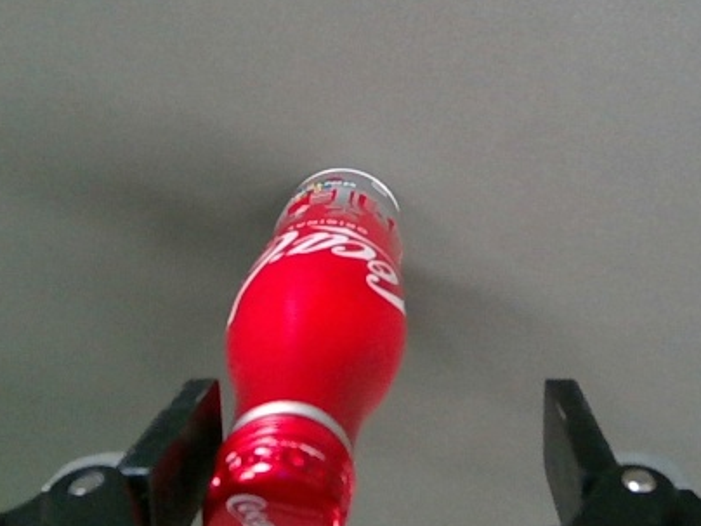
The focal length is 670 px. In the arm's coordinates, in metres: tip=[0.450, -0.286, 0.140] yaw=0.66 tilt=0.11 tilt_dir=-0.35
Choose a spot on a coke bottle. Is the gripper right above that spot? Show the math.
Coke bottle: at (316, 330)
Spot straight below the gripper: (373, 400)
Error right in the image ≈ -0.012 m
Error up in the image ≈ 0.017 m
Image right, in the arm's axes = (cos(yaw), sin(yaw)) = (cos(0.66), sin(0.66)) = (0.790, 0.613)
Image up, in the arm's axes = (-sin(yaw), cos(yaw)) = (-0.613, 0.790)
Move = error right × image right + error up × image up = -0.012 × (0.790, 0.613) + 0.017 × (-0.613, 0.790) = (-0.020, 0.006) m
Goal = tip + move = (0.450, -0.286) + (-0.020, 0.006) = (0.430, -0.280) m
Length of the move = √((-0.020)² + 0.006²) = 0.021 m
Lined up (within 0.02 m)? 0.021 ≥ 0.02, so no
